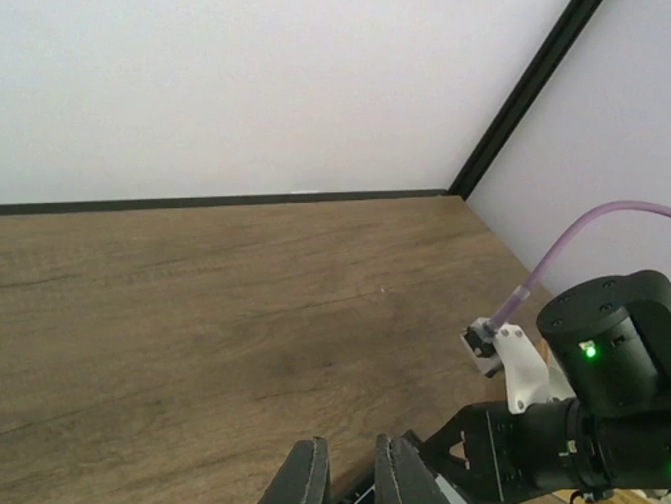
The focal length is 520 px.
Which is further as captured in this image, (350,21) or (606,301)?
(350,21)

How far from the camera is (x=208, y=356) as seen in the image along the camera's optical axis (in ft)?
1.54

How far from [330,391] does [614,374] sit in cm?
28.2

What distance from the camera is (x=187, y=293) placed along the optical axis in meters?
0.52

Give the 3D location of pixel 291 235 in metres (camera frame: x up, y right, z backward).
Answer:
(0.020, -0.054, -0.647)

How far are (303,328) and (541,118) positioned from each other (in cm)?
55.3

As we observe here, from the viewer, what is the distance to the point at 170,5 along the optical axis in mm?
486

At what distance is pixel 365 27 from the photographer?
0.61 meters

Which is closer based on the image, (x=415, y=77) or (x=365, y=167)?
(x=415, y=77)

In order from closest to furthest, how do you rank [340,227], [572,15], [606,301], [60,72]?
[606,301] → [60,72] → [340,227] → [572,15]

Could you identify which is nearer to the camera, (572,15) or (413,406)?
(413,406)

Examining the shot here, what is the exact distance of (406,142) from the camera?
80.2 cm

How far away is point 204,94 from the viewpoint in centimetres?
56.6

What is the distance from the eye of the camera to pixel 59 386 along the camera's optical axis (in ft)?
1.30

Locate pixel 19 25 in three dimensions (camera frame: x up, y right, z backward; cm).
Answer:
(18.3, -25.7, -43.7)

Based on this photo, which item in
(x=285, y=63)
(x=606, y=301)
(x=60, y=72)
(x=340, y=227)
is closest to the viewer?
(x=606, y=301)

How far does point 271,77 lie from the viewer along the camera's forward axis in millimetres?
594

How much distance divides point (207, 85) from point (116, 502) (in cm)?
40.6

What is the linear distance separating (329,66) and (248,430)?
42.2cm

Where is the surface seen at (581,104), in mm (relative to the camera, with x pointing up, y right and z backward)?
(223, 371, -781)

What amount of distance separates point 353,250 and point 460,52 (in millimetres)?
313

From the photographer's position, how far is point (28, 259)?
475mm

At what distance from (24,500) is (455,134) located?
744 mm
